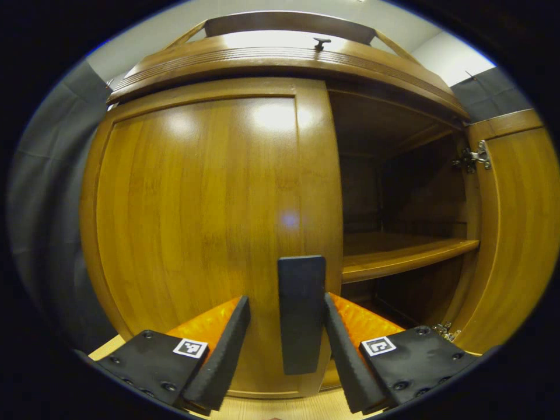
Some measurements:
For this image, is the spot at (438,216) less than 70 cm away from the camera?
yes
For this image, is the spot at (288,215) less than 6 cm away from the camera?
no
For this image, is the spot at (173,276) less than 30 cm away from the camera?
yes
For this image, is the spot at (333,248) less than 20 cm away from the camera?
yes
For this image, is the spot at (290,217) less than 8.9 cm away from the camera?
no
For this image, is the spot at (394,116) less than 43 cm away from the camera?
yes
